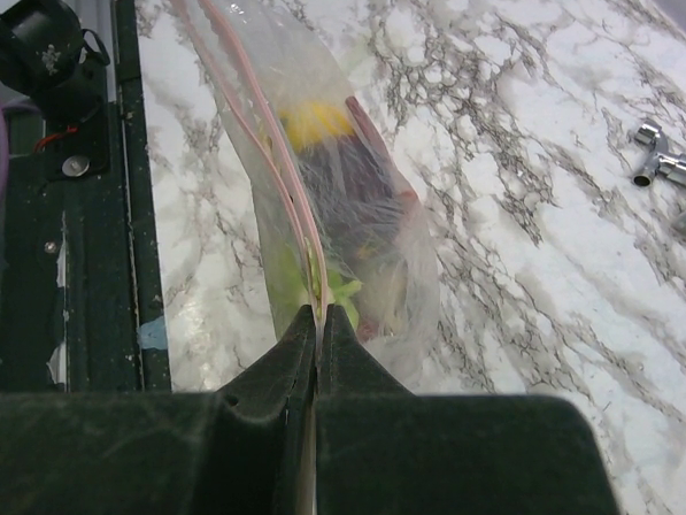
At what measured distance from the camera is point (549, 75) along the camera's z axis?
1.856 ft

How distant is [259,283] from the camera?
0.45 meters

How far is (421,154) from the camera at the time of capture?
51.3 centimetres

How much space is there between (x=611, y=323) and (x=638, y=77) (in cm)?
34.4

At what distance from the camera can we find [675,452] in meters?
0.37

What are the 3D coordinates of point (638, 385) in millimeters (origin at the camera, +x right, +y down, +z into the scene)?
(262, 114, 396)

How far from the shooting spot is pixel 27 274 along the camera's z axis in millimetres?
451

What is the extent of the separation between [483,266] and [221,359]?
26.8 cm

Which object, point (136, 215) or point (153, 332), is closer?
point (153, 332)

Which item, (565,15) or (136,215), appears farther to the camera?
(565,15)

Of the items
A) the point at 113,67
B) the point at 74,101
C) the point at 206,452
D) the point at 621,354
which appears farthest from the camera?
the point at 113,67

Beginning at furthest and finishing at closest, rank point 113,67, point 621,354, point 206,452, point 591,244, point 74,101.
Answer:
1. point 113,67
2. point 74,101
3. point 591,244
4. point 621,354
5. point 206,452

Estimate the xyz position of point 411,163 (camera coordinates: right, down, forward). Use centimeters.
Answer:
(7.7, -10.5, 50.7)

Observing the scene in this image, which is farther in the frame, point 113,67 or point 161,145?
point 113,67

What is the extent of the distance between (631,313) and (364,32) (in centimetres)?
46.9

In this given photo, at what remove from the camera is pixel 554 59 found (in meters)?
0.58

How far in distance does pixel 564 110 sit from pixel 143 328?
20.91 inches

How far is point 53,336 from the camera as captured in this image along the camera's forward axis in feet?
1.38

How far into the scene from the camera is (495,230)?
0.47m

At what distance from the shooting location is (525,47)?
1.933 feet

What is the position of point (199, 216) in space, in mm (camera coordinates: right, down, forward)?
(-153, -44, 481)

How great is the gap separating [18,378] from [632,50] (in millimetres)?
796

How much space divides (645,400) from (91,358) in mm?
500
